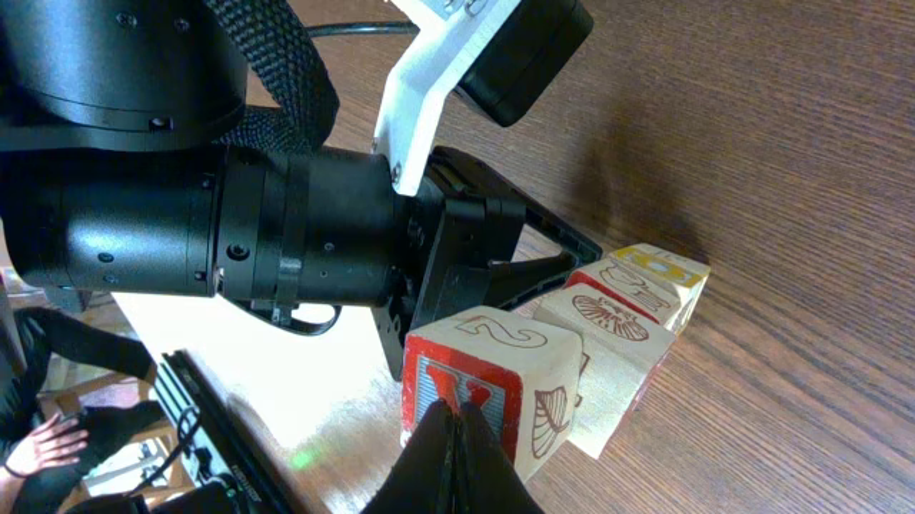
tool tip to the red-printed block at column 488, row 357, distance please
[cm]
Estimated at 1.6 cm.
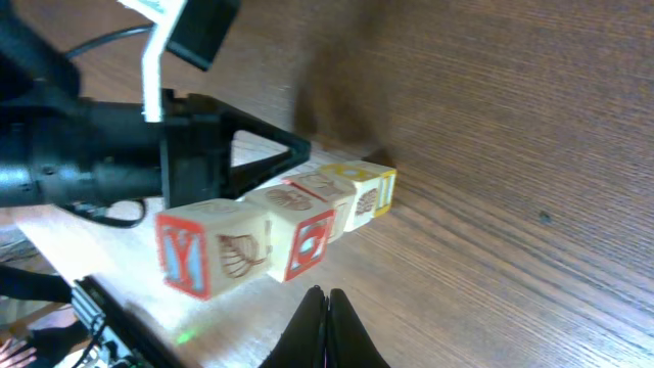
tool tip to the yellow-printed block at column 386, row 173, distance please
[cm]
Estimated at 13.2 cm.
